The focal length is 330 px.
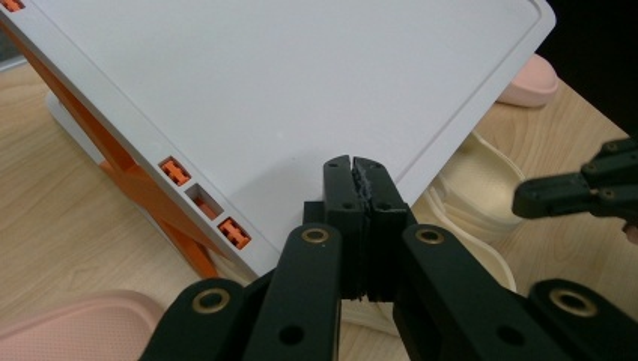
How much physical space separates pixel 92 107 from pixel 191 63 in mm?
36

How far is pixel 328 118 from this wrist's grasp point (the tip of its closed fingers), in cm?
3.0

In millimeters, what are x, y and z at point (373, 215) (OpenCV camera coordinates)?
(13, 9, 80)

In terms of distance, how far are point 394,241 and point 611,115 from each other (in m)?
0.61

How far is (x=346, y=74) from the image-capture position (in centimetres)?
13.7

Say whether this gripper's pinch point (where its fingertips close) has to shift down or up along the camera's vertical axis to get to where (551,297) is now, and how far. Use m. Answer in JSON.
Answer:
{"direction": "down", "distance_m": 0.018}

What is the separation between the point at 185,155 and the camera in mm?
104

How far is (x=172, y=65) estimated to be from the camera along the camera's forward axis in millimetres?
116

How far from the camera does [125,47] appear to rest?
4.49 inches

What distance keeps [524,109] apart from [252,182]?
1.471ft

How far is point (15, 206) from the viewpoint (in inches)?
9.27

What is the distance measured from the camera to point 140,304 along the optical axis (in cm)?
20.7

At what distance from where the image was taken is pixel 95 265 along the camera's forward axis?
23.2 centimetres

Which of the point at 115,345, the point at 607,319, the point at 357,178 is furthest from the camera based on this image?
the point at 115,345

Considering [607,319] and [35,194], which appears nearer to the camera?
[607,319]

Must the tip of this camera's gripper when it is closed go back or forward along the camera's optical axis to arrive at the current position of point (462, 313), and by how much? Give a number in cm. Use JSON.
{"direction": "back", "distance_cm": 6.0}

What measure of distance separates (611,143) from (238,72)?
9.38 inches

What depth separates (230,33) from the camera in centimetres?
12.9

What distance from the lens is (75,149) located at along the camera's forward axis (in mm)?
263

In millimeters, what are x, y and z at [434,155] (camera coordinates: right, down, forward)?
(46, -10, 130)

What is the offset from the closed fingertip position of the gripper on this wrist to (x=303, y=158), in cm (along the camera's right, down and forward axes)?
(-1.5, -1.0, 0.3)

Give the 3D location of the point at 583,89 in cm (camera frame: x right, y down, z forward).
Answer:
(42.4, -14.7, 52.1)

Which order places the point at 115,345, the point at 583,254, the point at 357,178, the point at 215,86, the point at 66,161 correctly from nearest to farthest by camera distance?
the point at 357,178 → the point at 215,86 → the point at 115,345 → the point at 66,161 → the point at 583,254

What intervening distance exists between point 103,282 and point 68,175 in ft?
0.30

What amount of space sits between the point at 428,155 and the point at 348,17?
7.6cm

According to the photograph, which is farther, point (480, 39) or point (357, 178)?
point (480, 39)

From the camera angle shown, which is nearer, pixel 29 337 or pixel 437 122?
pixel 437 122
